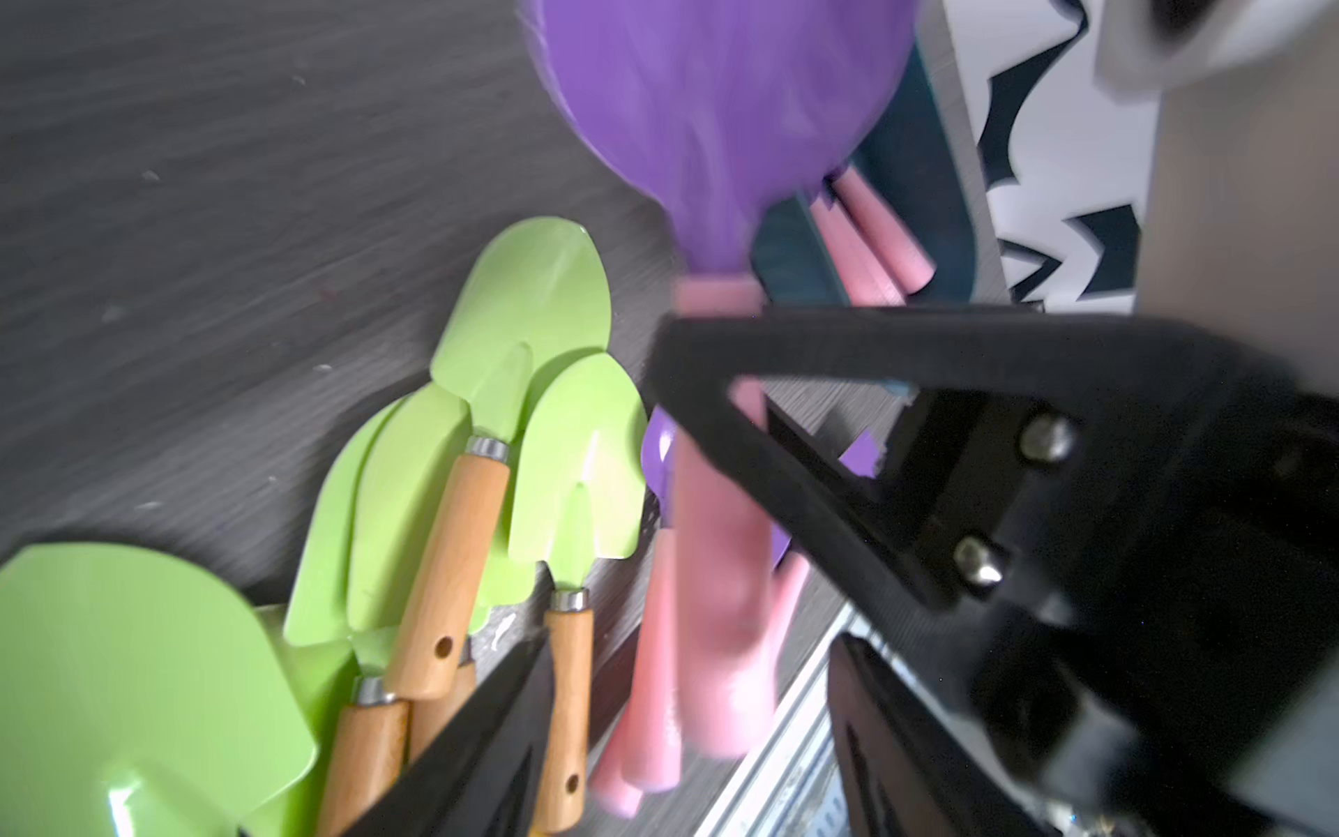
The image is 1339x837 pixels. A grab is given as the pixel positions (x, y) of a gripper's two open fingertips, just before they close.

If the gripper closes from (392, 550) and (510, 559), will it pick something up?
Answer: Yes

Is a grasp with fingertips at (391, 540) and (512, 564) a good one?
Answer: Yes

